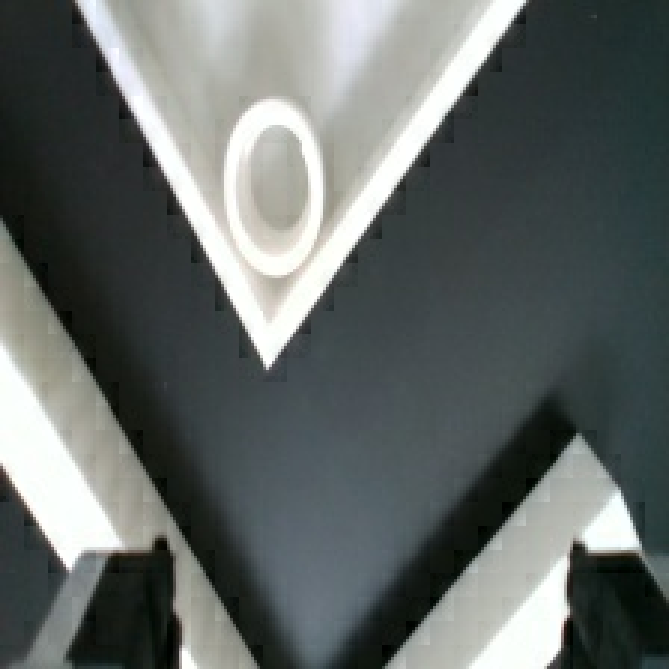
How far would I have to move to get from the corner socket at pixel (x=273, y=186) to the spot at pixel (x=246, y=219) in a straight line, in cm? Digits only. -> 2.0
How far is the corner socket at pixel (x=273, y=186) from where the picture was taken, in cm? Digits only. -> 18.0
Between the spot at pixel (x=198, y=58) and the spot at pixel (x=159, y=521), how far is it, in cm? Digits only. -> 10.5
